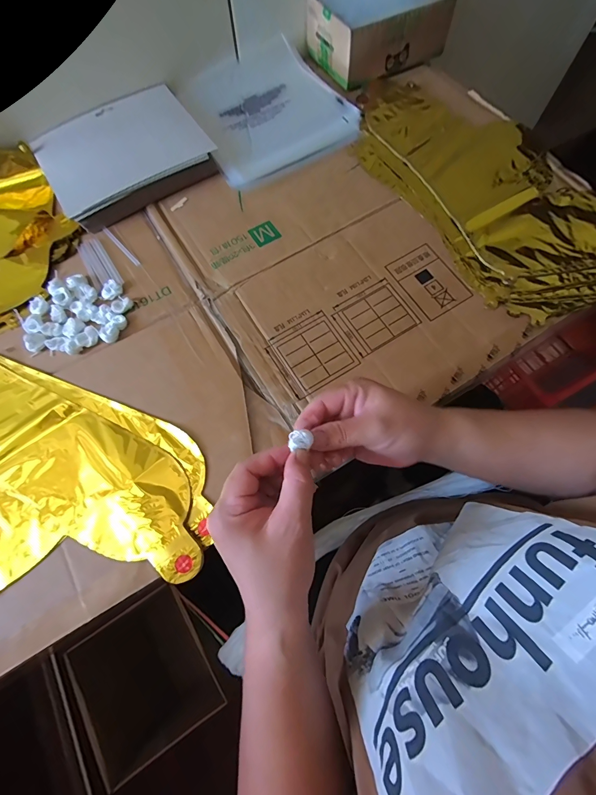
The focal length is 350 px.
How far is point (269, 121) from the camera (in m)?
0.501
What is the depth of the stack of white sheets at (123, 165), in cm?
47.2
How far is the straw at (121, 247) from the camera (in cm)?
44.7
